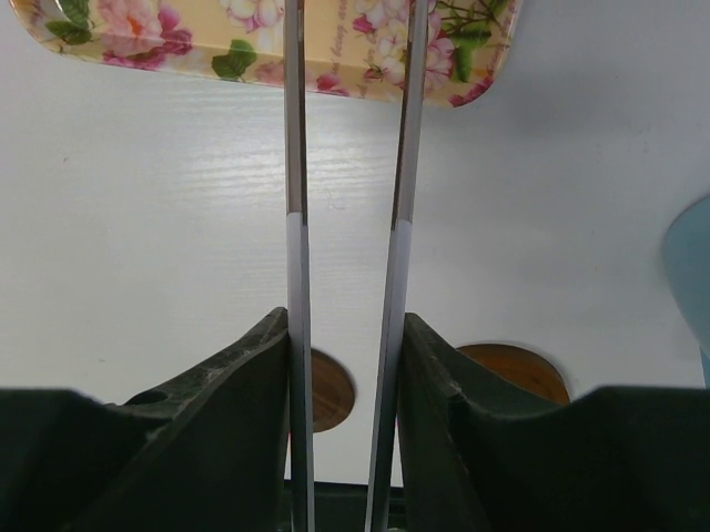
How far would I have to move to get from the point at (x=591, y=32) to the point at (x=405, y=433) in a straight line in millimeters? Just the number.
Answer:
179
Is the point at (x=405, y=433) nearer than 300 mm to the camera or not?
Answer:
yes
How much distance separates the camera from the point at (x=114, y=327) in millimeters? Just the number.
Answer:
310
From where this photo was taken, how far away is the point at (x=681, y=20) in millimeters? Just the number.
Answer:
175
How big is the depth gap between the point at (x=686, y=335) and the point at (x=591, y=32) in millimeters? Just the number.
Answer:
78
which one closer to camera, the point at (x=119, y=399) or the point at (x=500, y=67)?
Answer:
point at (x=500, y=67)
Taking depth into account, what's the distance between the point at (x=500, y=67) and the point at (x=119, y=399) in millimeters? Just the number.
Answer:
367
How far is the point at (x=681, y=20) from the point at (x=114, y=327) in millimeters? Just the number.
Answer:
363
